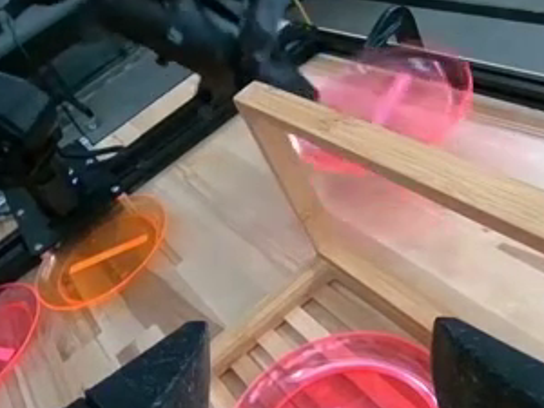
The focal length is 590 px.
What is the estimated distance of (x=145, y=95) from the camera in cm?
325.4

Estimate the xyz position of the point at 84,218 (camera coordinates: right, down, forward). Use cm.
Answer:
(-21.6, 1.7, 67.5)

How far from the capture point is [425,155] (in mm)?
257

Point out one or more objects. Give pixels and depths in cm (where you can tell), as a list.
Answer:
- rail (456, 189): 23.4 cm
- carried plate (390, 89)

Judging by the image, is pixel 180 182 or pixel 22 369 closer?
pixel 22 369

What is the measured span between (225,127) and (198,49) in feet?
0.800

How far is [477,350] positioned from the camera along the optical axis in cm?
8.8

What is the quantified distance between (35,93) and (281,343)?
15.10 inches

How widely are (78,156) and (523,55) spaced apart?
186.1 centimetres

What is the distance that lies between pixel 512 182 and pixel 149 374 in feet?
0.595

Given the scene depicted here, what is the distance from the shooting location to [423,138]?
53.1 centimetres

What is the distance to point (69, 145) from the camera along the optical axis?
2.526 ft

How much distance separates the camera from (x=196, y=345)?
9.3 centimetres

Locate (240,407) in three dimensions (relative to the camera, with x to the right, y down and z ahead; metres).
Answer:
(-0.022, 0.139, 0.394)

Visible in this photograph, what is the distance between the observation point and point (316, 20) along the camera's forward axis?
123.73 inches

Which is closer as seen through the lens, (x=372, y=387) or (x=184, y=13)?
(x=372, y=387)

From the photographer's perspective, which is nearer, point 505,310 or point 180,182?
point 505,310

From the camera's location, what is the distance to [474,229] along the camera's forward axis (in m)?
0.446
